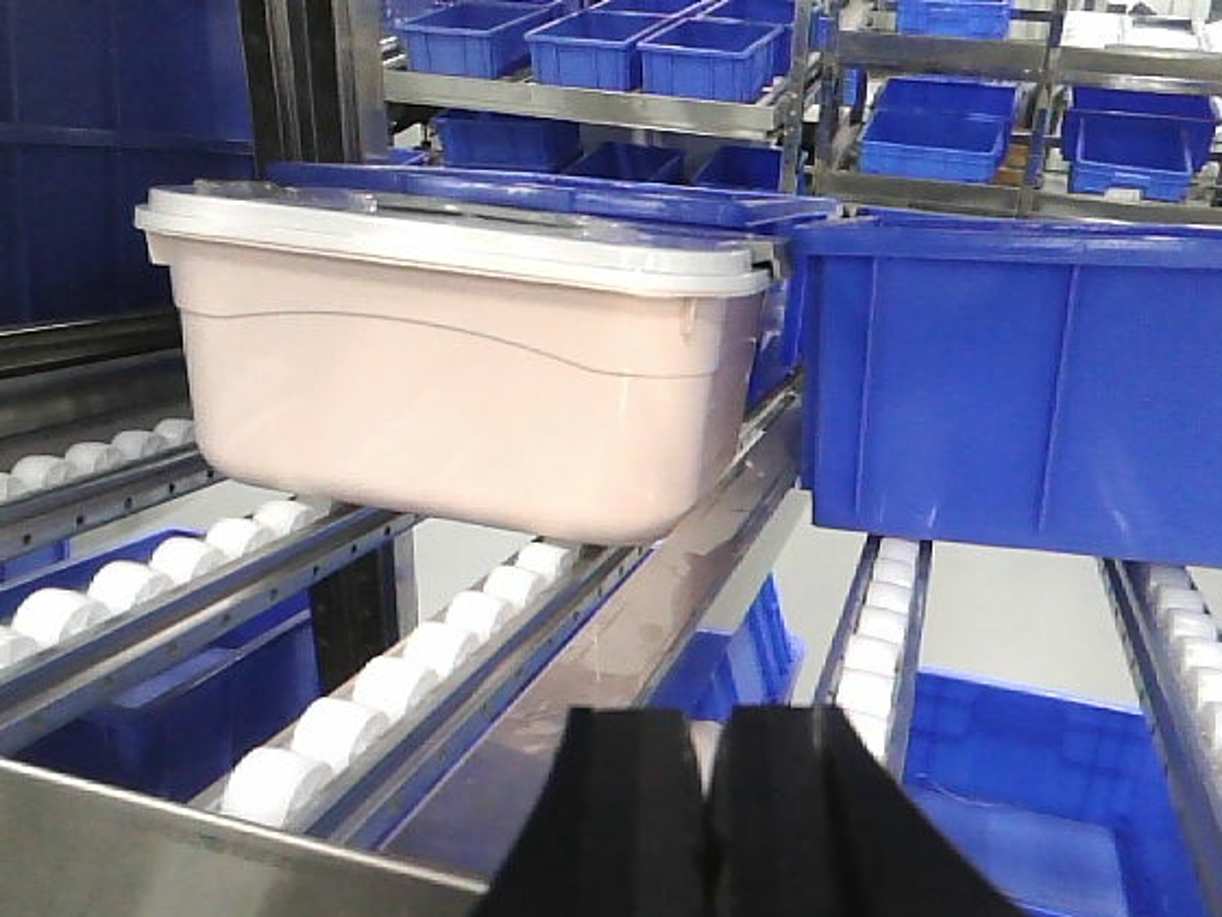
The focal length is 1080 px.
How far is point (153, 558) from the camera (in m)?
0.491
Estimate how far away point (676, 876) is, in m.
0.086
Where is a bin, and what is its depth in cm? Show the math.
Location: (458, 362)
Edges: (179, 316), (746, 401)
Span in pixels = √((746 − 179)² + (401 − 316)²) = 573 px
Physical span ≈ 29.1 cm
Depth = focal length × physical span ÷ span in pixels = 1080 × 29.1 ÷ 573 = 54.8 cm
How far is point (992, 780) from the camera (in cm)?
125.5
